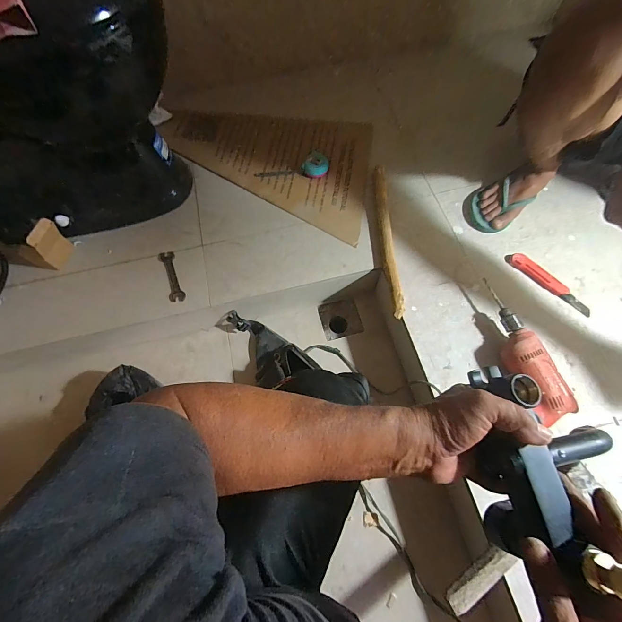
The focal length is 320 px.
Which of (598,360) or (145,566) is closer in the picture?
(145,566)

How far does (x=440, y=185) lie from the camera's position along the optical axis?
2.730 feet

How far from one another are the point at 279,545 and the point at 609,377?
2.343ft

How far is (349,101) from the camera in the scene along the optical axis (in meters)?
0.96

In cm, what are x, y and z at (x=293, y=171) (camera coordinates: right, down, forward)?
(-4.8, -37.7, 86.7)

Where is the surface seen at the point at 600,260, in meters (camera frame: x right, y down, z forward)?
(0.652, -0.114, 0.721)

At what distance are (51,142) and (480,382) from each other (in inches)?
35.68

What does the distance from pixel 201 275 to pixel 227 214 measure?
181 millimetres

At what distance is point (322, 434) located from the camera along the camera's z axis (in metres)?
0.28

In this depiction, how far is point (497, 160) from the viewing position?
2.623 feet

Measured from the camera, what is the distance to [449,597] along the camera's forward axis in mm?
481

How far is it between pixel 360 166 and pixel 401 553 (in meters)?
0.90

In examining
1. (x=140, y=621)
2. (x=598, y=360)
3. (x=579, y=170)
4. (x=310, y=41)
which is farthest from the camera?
(x=310, y=41)

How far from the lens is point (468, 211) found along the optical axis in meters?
0.79

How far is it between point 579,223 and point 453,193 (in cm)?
29.1

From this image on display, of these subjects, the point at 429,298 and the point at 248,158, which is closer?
the point at 429,298

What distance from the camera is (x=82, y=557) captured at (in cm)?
10.9

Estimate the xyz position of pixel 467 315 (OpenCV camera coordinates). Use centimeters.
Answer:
(33.2, 1.1, 68.0)

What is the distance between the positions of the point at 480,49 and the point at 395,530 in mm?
1451

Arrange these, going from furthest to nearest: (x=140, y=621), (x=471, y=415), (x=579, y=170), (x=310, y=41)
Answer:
(x=310, y=41) → (x=579, y=170) → (x=471, y=415) → (x=140, y=621)

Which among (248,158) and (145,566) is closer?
(145,566)

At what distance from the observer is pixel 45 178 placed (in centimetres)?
72.1

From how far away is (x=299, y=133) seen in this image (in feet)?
3.01
